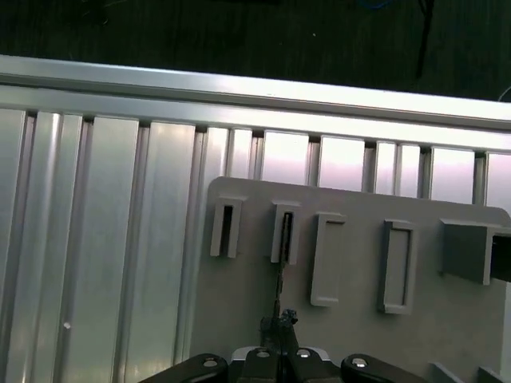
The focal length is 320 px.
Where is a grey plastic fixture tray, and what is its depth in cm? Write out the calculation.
Pixel: (393, 279)
Opposite edges: (199, 265), (504, 297)
Apparent size = √((504 − 199)² + (297 − 265)²) = 307 px
Physical size ≈ 20.7 cm
Distance = focal length × physical size ÷ apparent size = 320 × 20.7 ÷ 307 = 21.6 cm
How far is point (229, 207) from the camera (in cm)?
19.1
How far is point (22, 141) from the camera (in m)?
0.21
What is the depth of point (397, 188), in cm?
22.0
